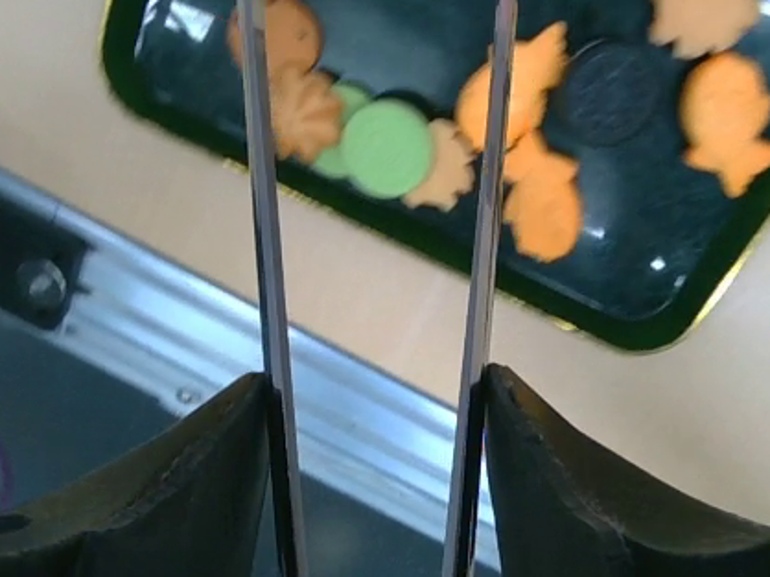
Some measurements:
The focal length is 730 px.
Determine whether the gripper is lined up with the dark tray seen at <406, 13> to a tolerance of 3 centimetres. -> No
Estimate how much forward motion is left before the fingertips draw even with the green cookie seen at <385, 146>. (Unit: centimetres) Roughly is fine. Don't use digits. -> Nineteen centimetres
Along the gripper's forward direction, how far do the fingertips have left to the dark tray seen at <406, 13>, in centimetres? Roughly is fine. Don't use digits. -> Twenty-three centimetres
